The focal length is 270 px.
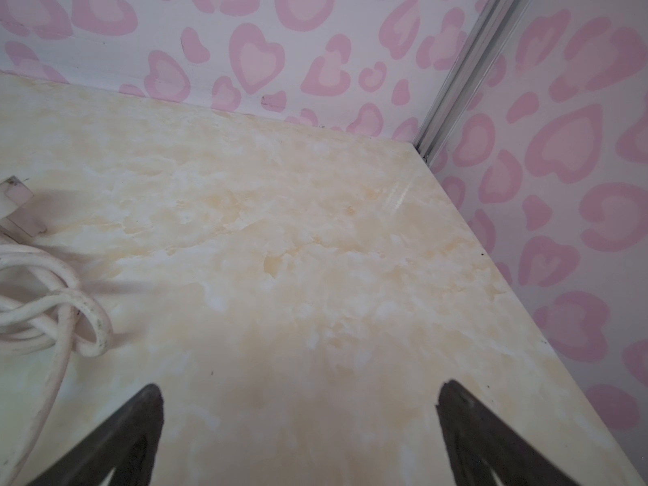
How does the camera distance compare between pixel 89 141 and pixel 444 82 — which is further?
pixel 444 82

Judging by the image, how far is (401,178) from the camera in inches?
14.82

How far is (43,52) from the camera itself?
0.995ft

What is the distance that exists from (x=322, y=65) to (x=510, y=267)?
351 mm

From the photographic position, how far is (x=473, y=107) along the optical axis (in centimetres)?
42.6

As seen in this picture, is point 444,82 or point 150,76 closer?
point 150,76

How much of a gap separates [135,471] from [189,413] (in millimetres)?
72

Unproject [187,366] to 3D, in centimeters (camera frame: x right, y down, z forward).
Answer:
(-8.2, 6.9, 15.5)

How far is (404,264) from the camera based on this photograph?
10.57 inches

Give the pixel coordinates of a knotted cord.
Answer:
(18, 311)

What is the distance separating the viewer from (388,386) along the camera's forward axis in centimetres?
18.6

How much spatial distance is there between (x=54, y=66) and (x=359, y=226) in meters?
0.425

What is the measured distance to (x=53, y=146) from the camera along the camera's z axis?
0.762 feet

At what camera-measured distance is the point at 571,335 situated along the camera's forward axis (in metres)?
0.299

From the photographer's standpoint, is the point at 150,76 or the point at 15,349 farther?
the point at 150,76

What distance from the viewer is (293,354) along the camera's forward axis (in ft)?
0.591

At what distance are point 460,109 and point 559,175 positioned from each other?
0.176m

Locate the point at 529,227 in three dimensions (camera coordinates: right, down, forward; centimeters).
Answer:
(24.0, -1.7, 34.5)
